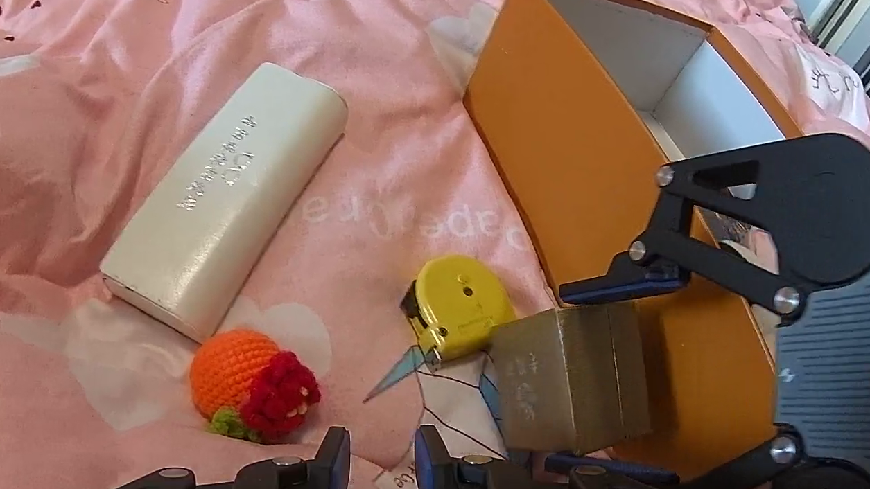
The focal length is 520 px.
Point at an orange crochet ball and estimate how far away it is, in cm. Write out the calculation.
Pixel: (227, 364)
Edge pixels: (197, 408), (252, 330)
Size in the image = sqrt((252 - 197)^2 + (408 - 330)^2) = 95 px
Real size ≈ 3.9 cm
Distance from the camera = focal length * real size / size in the image = 520 * 3.9 / 95 = 21.3 cm
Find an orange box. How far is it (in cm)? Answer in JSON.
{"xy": [593, 86], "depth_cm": 22.5}
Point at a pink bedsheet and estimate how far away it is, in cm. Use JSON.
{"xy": [19, 92], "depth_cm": 19.5}
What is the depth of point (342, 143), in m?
0.288
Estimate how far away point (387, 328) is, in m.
0.246
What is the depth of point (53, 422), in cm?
13.6
